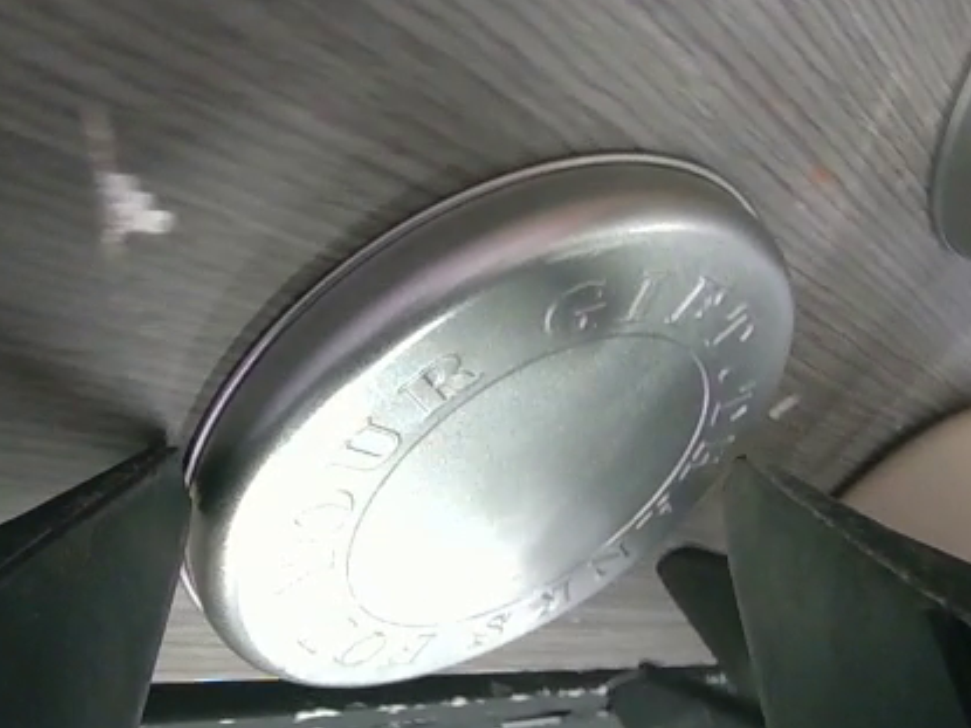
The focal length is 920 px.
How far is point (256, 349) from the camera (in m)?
0.139
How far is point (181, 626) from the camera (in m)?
0.180
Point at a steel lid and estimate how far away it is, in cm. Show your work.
Position in the image: (504, 396)
Edge pixels: (203, 605), (762, 232)
Size in pixels = √((762 - 203)² + (605 - 232)²) = 672 px
Real size ≈ 11.8 cm
Depth = focal length × real size / size in pixels = 920 × 11.8 / 672 = 16.2 cm
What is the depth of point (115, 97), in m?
0.103
